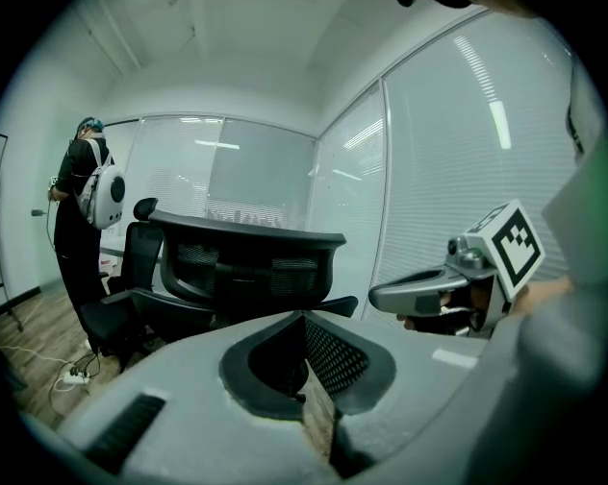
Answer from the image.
Input: Is the point at (416, 206) nearer to the camera than the point at (288, 110), or the other way round? Answer in JSON.
Output: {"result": "point at (416, 206)"}
Input: Is it the point at (368, 306) or the point at (313, 179) that's closer to the camera? Answer in JSON.
Output: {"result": "point at (368, 306)"}
Input: Please estimate how far the point at (368, 306) lies from the point at (419, 198). I need it in millimeters. A rough figure will do. Answer in JSON.
Output: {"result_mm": 693}
Input: Which is at less depth: the point at (215, 136) or the point at (419, 198)? Answer in JSON.
Output: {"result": "point at (419, 198)"}
Input: Where along the depth axis is the point at (344, 181), counting from the camera? I need it in millimeters. A rough figure will do. Answer in JSON.
Output: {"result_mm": 1177}
Input: distance from the point at (215, 136) to the point at (344, 181)? I need it in millimeters. A rough figure will do. Answer in JSON.
Output: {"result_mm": 1634}
